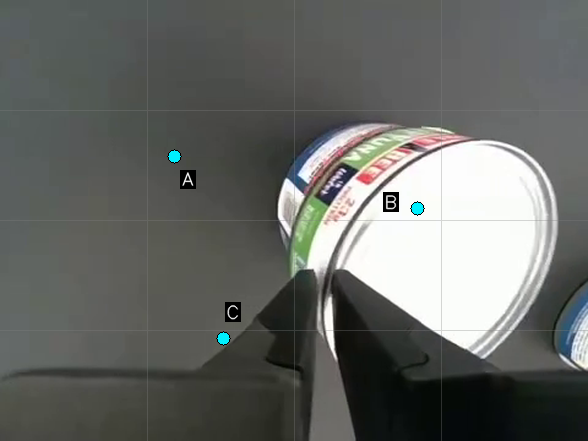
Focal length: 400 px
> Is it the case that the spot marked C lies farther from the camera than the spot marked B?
yes
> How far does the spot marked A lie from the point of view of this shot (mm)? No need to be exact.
about 159 mm
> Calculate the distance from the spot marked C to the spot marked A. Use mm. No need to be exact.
about 92 mm
